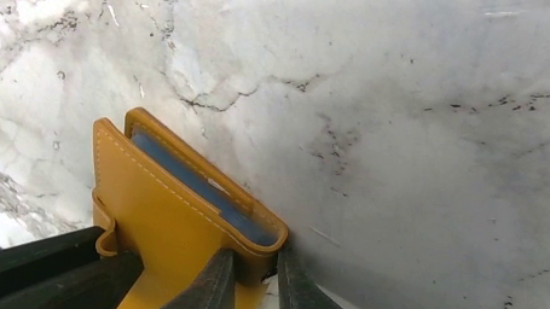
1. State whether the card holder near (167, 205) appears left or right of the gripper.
Left
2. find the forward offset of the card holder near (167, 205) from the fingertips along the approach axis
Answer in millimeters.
Roughly 15 millimetres
